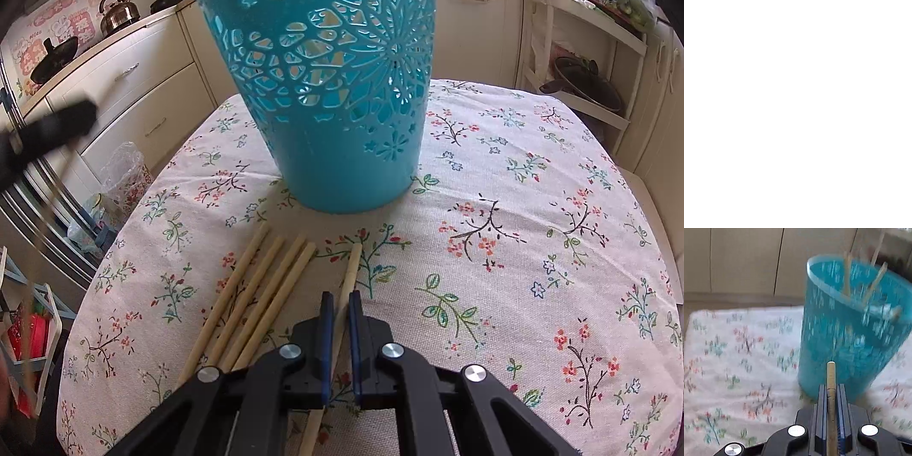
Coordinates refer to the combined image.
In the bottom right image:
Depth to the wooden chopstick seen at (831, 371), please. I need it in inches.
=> Around 5 in.
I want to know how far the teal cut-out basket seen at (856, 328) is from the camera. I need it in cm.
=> Close to 17 cm.
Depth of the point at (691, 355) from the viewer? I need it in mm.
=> Its depth is about 283 mm.
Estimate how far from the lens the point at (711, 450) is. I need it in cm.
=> Roughly 19 cm from the viewpoint.
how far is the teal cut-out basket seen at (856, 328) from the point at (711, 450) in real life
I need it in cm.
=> Around 20 cm.
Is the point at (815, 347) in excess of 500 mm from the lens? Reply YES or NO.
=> NO
